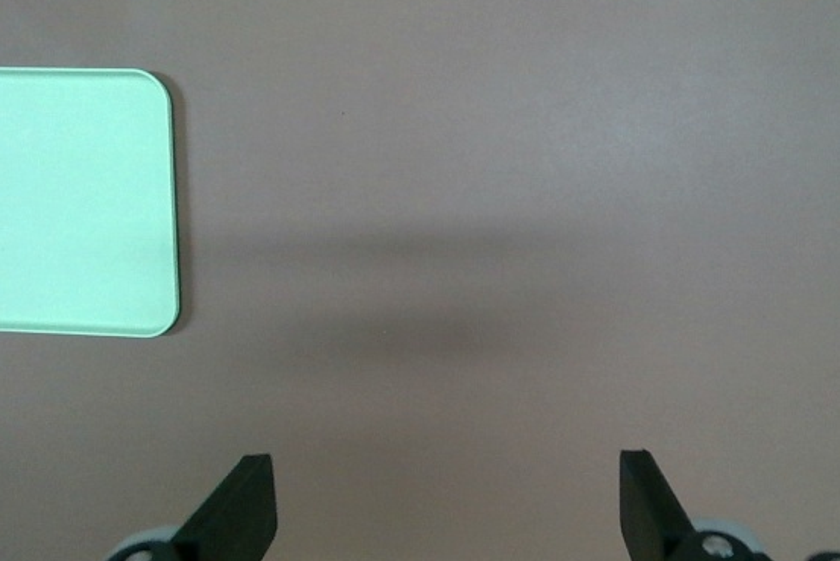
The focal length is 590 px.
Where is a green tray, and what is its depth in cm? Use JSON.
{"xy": [85, 180], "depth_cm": 58.4}
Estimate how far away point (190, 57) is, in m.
0.564
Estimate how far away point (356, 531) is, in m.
0.610
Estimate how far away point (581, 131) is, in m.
0.545
